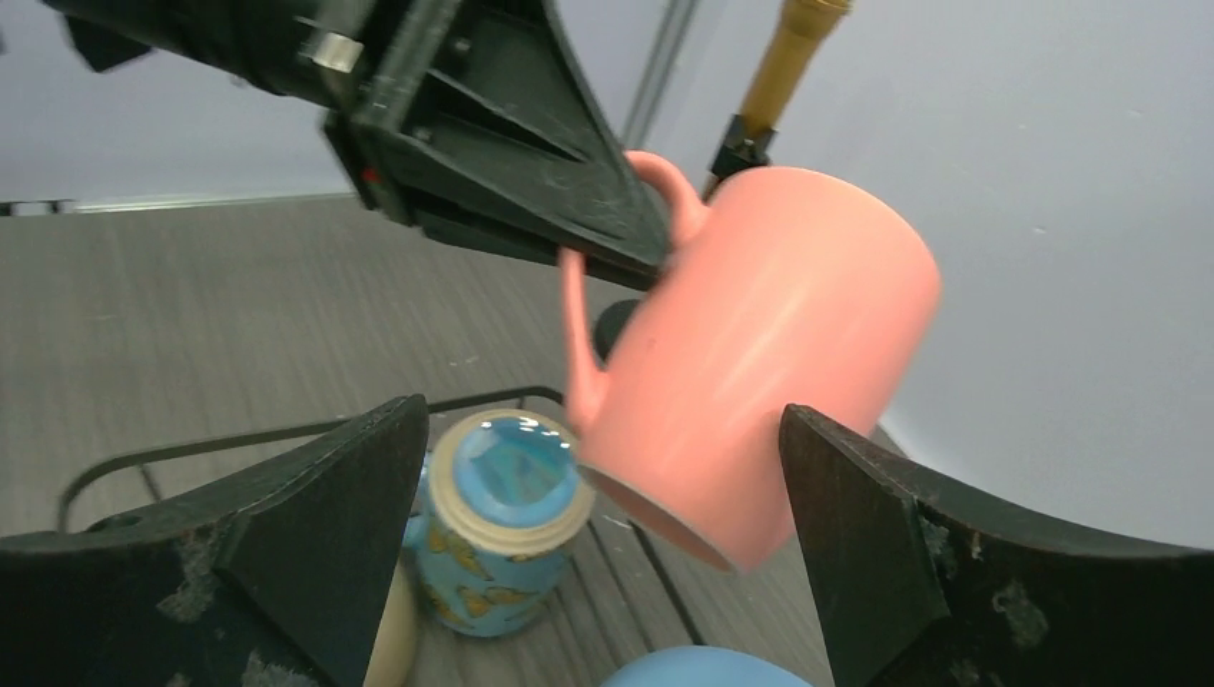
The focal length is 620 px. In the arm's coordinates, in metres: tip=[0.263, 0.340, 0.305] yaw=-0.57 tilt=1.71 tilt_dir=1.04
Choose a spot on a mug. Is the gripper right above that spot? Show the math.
Mug: pixel (503, 490)
Going straight down, the gripper lands at: (580, 454)
Error right in the picture ≈ -0.005 m
Error up in the picture ≈ 0.078 m (measured parallel to the ground, though from here the point appears below the landing spot)
Picture right, in the arm's axes = (cos(yaw), sin(yaw)) = (cos(-0.57), sin(-0.57)) = (0.842, -0.540)
Picture up, in the arm's axes = (-sin(yaw), cos(yaw)) = (0.540, 0.842)
Move = error right · picture right + error up · picture up = -0.005 · (0.842, -0.540) + 0.078 · (0.540, 0.842) = (0.038, 0.068) m
New position = tip + move = (0.263, 0.340) + (0.038, 0.068) = (0.301, 0.408) m
Length of the move = √(0.038² + 0.068²) = 0.078 m
Lined up (within 0.02 m)? 0.078 ≥ 0.02, so no
